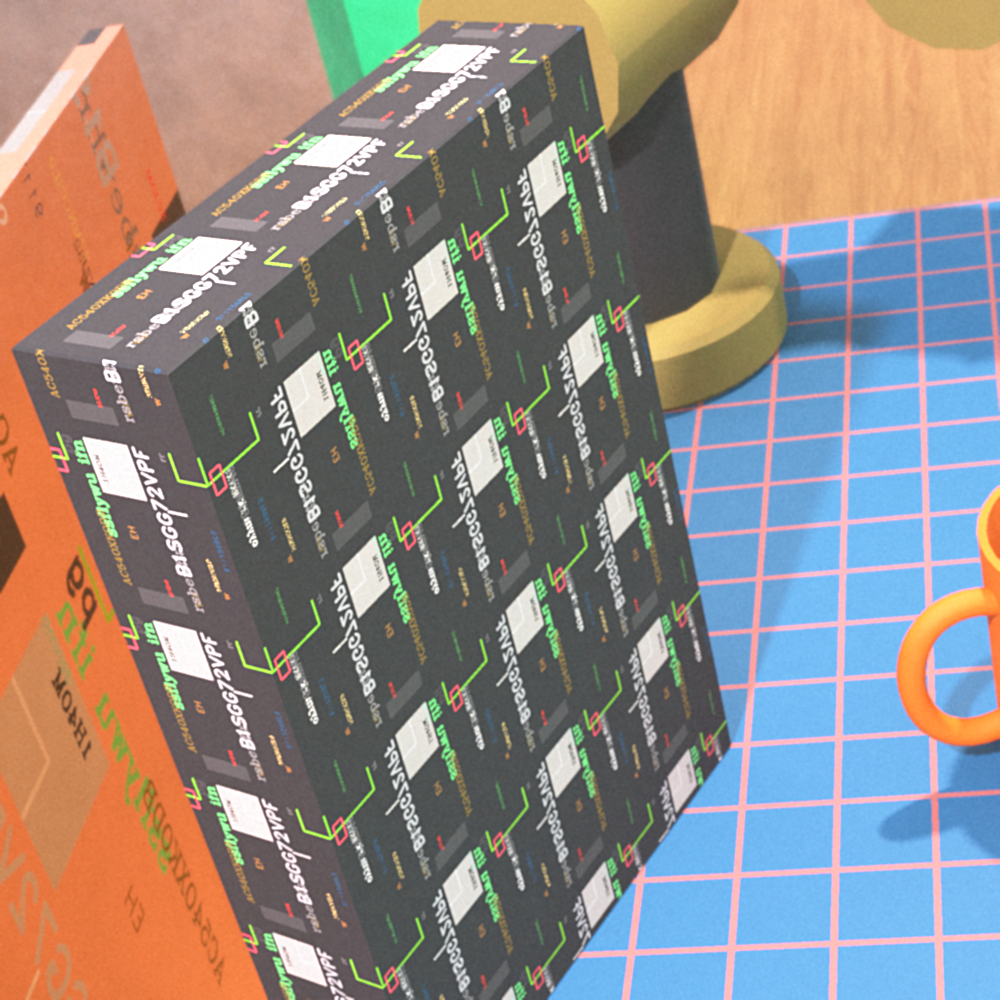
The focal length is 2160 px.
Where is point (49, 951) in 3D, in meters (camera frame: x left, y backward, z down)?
(0.203, -0.973, 0.204)

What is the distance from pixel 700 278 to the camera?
3.387 feet

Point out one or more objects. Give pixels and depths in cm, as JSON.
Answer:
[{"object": "box", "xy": [401, 526], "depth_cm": 62.2}]

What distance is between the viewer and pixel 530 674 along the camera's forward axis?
2.273ft

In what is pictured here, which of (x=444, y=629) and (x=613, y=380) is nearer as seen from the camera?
(x=444, y=629)

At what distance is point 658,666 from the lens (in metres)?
0.763

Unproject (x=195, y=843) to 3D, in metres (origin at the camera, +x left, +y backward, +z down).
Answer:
(0.162, -1.148, 0.183)

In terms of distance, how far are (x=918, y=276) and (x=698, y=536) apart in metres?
0.229

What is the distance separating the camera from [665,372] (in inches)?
39.82

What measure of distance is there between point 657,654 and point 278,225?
0.245 meters

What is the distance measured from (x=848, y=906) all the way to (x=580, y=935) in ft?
0.304

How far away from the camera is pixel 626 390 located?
2.347 ft

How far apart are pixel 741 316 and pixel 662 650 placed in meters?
0.297

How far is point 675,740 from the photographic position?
2.565 feet

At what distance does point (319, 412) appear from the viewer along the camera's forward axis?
583mm

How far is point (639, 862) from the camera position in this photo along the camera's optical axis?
2.537ft

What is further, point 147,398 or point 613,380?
point 613,380

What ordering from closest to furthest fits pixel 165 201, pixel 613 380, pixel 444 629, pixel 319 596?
pixel 319 596, pixel 444 629, pixel 613 380, pixel 165 201
